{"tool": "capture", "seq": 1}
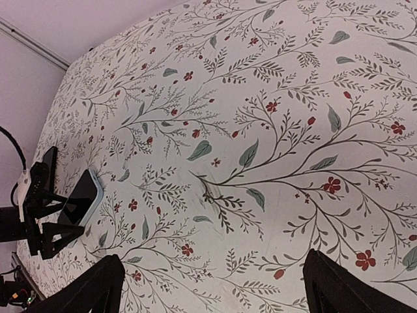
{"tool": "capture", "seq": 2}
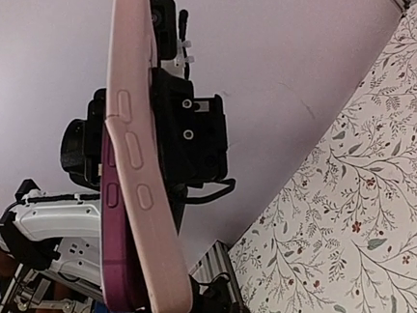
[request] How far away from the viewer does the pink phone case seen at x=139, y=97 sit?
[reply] ~10.2 centimetres
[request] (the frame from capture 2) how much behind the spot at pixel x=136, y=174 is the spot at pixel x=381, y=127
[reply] ~42.5 centimetres
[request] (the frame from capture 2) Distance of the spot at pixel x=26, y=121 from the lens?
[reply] ~61.3 centimetres
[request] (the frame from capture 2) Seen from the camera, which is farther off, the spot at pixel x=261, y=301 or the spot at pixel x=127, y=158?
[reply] The spot at pixel x=261, y=301
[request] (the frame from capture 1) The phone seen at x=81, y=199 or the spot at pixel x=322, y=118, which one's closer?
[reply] The spot at pixel x=322, y=118
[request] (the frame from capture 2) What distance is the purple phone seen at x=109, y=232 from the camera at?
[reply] ~8.6 centimetres
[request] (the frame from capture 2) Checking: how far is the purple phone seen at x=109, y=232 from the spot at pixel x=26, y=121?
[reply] ~64.1 centimetres
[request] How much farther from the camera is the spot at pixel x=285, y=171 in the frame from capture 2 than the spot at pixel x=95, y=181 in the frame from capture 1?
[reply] 40.2 centimetres
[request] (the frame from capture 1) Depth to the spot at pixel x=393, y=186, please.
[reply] ~14.9 centimetres
